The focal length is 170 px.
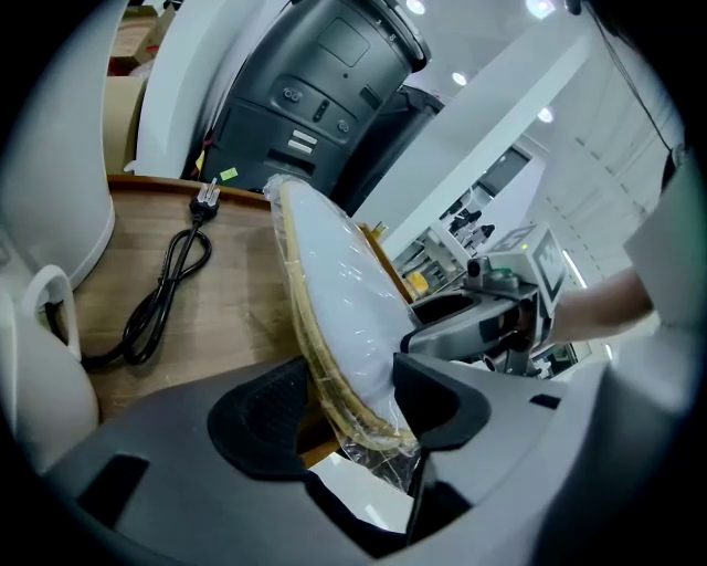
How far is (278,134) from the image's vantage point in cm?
43.6

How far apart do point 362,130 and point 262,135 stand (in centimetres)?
41.4

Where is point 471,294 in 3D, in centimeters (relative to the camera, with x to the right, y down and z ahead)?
(12.4, 1.7, 15.1)

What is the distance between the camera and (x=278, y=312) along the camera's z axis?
0.495 ft

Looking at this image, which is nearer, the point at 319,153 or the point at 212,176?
the point at 212,176

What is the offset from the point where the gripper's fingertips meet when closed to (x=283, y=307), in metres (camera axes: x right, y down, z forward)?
(-0.076, -0.024, 0.047)

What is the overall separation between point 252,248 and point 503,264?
266 millimetres

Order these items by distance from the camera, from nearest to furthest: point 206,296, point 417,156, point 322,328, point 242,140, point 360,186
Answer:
point 322,328
point 206,296
point 242,140
point 417,156
point 360,186

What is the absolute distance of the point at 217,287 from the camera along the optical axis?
0.125 metres

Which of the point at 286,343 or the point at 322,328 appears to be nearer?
the point at 322,328

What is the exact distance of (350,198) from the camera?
0.979 m

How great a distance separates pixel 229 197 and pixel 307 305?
19.5 centimetres

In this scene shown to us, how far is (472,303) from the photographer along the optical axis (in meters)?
0.135

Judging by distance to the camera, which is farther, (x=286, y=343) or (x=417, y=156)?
(x=417, y=156)

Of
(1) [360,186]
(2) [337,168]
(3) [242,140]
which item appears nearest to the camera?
(3) [242,140]

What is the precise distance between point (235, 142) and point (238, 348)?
0.656 m

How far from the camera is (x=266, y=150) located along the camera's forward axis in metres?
0.465

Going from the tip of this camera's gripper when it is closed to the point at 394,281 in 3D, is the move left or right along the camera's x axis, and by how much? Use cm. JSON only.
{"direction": "right", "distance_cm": 7.4}

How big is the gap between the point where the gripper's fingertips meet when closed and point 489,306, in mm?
106

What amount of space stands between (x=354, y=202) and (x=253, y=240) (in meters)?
0.923

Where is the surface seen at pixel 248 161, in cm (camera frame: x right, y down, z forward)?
(-36.9, -41.5, 46.3)

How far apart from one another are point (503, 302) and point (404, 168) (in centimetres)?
70.1

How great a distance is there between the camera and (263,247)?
180 mm

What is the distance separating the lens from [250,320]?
0.130 m

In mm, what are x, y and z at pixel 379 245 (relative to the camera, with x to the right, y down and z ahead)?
(58, -67, 339)

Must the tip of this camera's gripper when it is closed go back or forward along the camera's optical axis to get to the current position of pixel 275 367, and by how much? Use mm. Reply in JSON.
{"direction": "back", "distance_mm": 39}

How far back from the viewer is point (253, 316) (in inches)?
5.25
